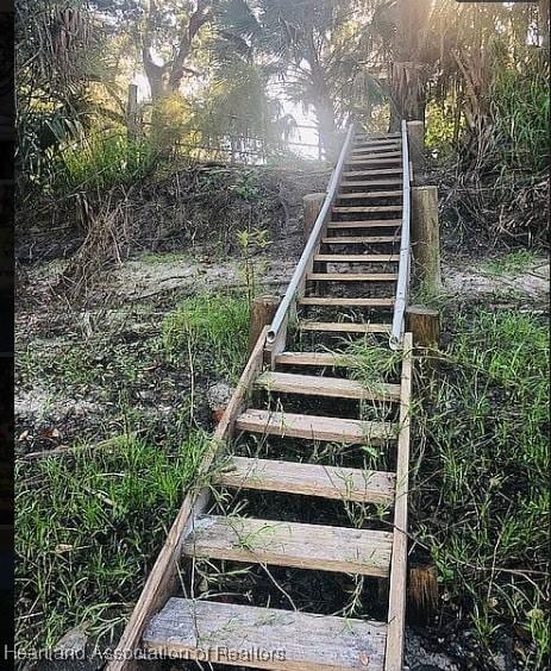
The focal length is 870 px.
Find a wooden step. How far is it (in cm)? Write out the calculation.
Pixel: (290, 544)
Edge pixels: (188, 537), (390, 553)
Size in pixels = sqrt((390 - 188)^2 + (553 - 537)^2) = 203 px
Real size ≈ 84.0 cm
Distance from the camera = focal length * real size / size in pixels = 870 * 84.0 / 203 = 360.0 cm
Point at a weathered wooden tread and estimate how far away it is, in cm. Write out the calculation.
Pixel: (265, 638)
Edge pixels: (146, 626), (382, 647)
Size in pixels = sqrt((382 - 146)^2 + (647 - 626)^2) = 237 px
Real size ≈ 89.5 cm
Distance from the camera = focal length * real size / size in pixels = 870 * 89.5 / 237 = 328.5 cm
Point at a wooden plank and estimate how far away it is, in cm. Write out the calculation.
Pixel: (182, 524)
Edge pixels: (118, 669), (265, 328)
Size in pixels = sqrt((265 - 118)^2 + (669 - 328)^2) = 371 px
Real size ≈ 149.8 cm
Distance from the camera = focal length * real size / size in pixels = 870 * 149.8 / 371 = 351.3 cm
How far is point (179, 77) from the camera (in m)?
4.14
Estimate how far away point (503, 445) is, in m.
3.22
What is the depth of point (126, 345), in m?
4.30
